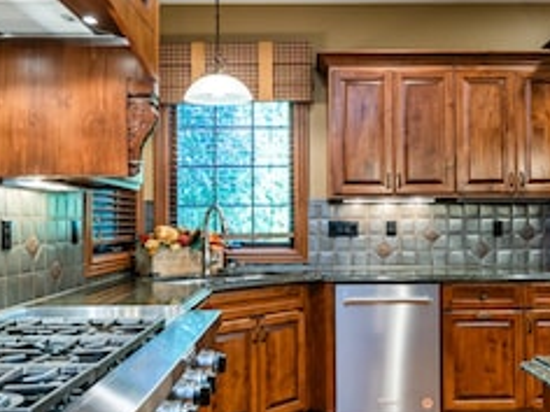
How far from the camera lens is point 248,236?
166 inches

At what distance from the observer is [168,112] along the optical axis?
4.20 metres

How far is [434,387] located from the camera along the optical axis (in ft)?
11.6

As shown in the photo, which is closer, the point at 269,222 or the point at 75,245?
the point at 75,245

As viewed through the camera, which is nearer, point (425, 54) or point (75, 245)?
point (75, 245)

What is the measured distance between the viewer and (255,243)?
13.8 feet

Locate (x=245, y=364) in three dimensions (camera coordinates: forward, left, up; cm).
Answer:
(328, 14, -82)

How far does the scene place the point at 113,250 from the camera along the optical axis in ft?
11.5

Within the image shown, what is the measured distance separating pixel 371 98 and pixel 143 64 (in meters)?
2.16

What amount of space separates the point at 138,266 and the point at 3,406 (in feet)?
9.69

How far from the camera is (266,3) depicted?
4.20 meters

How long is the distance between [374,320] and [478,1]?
224 cm

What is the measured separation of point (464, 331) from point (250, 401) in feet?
4.17

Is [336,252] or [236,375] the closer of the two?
[236,375]

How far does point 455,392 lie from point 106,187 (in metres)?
2.22

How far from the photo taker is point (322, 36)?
4.21m

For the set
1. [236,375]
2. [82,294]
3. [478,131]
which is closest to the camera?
[82,294]

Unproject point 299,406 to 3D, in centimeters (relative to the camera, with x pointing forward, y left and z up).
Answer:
(362, -15, -114)

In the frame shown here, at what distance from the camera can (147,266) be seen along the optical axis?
3868 millimetres

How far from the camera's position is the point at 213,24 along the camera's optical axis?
166 inches

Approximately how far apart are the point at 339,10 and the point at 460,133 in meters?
1.18

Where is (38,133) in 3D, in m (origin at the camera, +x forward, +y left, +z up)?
(2.05, 0.75, 0.23)

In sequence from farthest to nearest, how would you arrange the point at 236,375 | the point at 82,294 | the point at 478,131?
the point at 478,131 → the point at 236,375 → the point at 82,294
